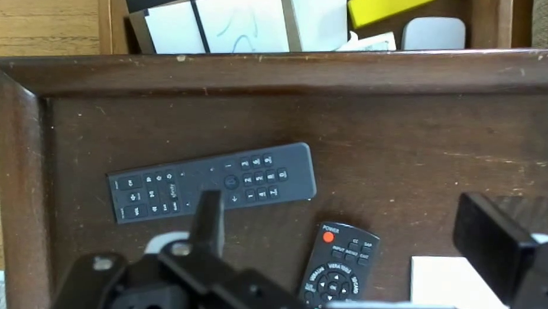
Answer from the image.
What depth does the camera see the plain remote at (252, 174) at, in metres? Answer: about 0.348 metres
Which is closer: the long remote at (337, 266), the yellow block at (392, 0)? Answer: the long remote
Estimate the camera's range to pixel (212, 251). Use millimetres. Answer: about 122 millimetres
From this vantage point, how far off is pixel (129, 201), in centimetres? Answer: about 35.8 centimetres
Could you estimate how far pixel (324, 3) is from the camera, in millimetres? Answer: about 448 millimetres
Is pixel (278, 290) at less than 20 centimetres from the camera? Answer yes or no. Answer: yes
